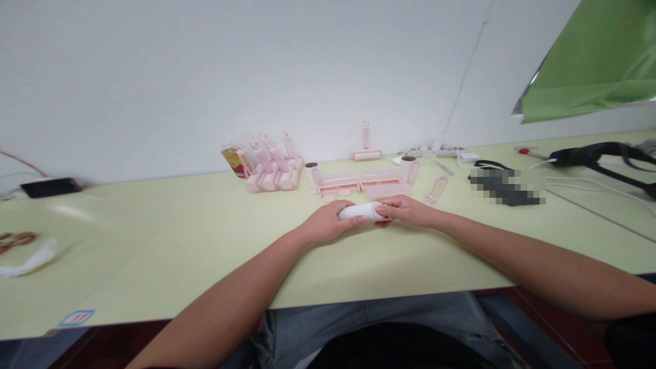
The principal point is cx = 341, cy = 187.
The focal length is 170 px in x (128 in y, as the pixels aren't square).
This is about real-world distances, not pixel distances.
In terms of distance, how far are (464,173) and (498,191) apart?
0.128 metres

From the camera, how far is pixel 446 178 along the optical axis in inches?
14.74

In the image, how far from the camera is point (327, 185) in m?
0.516

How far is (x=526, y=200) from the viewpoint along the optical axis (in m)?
0.395

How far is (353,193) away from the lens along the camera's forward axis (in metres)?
0.491

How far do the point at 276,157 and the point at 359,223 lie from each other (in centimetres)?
38.5

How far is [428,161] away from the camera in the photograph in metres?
0.615

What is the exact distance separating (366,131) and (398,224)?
45.6 centimetres

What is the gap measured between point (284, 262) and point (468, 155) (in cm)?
72.0

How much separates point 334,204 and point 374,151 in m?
0.443

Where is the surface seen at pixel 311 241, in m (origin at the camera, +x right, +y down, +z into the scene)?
(-0.053, 0.126, 0.292)

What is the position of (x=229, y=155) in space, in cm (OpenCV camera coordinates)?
(-39.7, -14.9, 58.9)

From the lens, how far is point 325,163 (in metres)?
0.696

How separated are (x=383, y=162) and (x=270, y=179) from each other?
41.8 centimetres

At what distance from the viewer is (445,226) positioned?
0.929 feet

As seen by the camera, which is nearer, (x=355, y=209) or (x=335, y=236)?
(x=335, y=236)

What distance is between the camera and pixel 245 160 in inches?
20.33

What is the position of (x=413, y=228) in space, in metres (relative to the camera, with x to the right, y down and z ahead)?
(0.153, 0.119, 0.356)

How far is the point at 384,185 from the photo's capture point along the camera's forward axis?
50.5 centimetres
